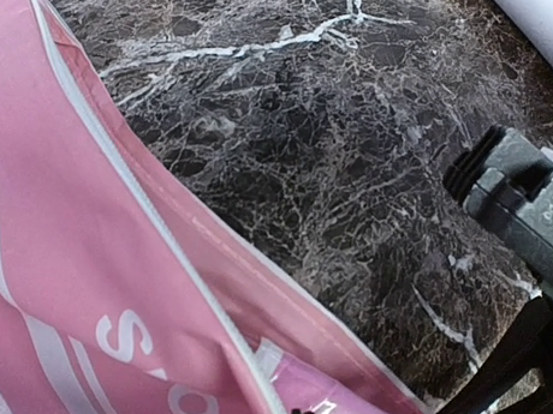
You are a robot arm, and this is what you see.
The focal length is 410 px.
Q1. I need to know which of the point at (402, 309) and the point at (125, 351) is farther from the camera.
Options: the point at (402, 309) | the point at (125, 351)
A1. the point at (402, 309)

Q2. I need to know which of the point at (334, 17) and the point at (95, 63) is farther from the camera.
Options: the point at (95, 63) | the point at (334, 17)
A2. the point at (334, 17)

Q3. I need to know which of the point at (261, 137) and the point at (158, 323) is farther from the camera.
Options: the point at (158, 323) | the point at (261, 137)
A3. the point at (261, 137)

